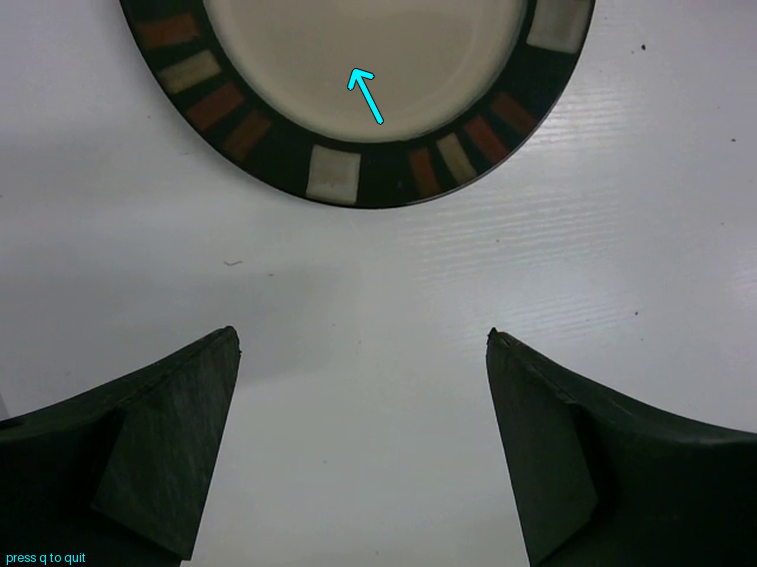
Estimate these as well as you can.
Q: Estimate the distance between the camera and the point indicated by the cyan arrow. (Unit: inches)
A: 9.2 inches
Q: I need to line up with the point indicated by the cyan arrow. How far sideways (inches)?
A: left 0.2 inches
